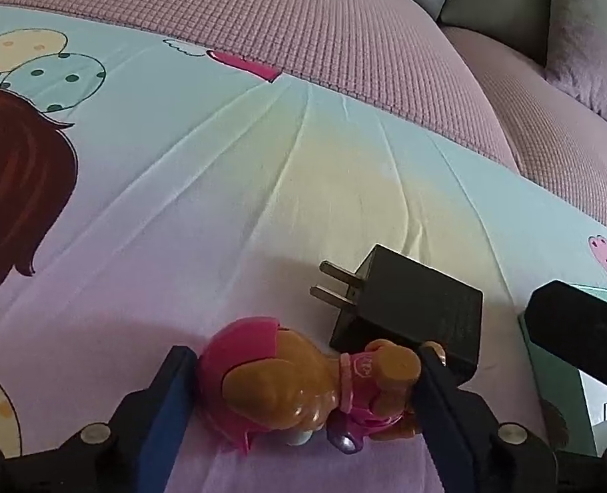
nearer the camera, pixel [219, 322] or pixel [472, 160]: Pixel [219, 322].
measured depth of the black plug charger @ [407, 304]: 14.1 cm.
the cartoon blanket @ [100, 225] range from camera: 13.9 cm.
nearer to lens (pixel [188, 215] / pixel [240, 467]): Pixel [240, 467].
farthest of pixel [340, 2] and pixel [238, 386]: Pixel [340, 2].
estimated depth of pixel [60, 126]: 15.7 cm.
